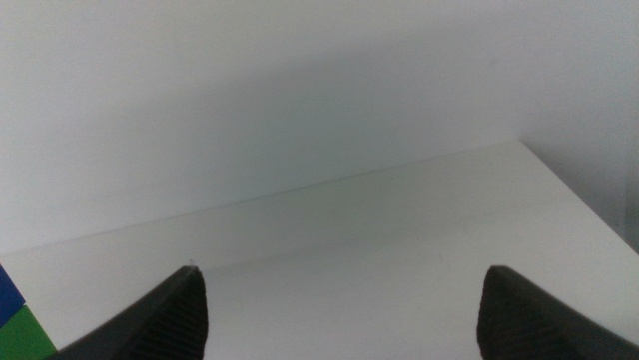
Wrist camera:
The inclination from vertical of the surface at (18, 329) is 8°.
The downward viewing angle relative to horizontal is 23°.
